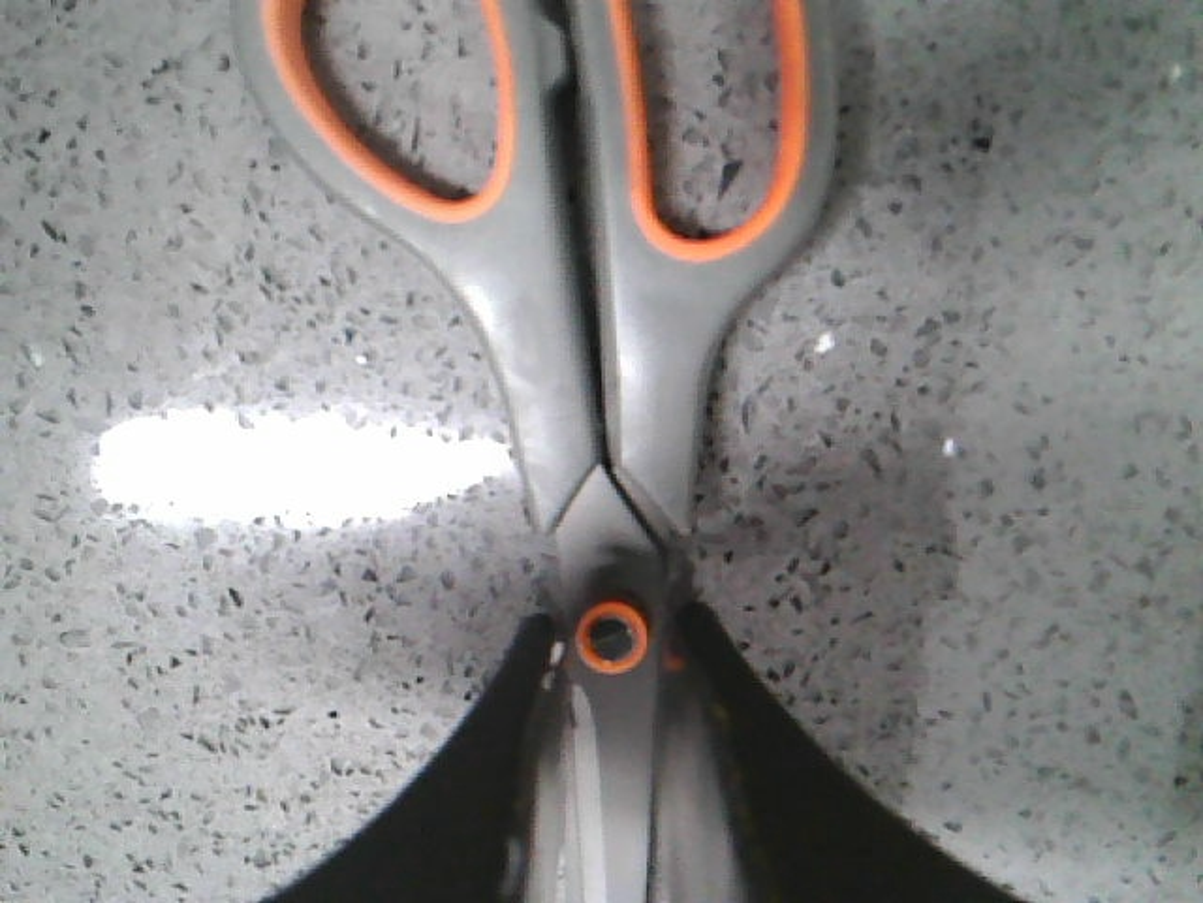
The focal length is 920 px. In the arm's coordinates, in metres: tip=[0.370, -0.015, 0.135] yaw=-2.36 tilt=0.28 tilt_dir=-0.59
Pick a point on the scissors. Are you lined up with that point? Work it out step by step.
Scissors: pixel (624, 766)
Spot straight below the gripper: (619, 641)
Error right in the picture ≈ 0.000 m
Error up in the picture ≈ -0.021 m
Picture right, in the arm's axes = (cos(yaw), sin(yaw)) = (cos(-2.36), sin(-2.36)) = (-0.710, -0.704)
Picture up, in the arm's axes = (-sin(yaw), cos(yaw)) = (0.704, -0.710)
Move = error right · picture right + error up · picture up = 0.000 · (-0.710, -0.704) + (-0.021) · (0.704, -0.710) = (-0.015, 0.015) m
New position = tip + move = (0.370, -0.015) + (-0.015, 0.015) = (0.355, 0.000) m
Length of the move = √((-0.015)² + 0.015²) = 0.021 m
Lined up (within 0.02 m)? 0.021 ≥ 0.02, so no
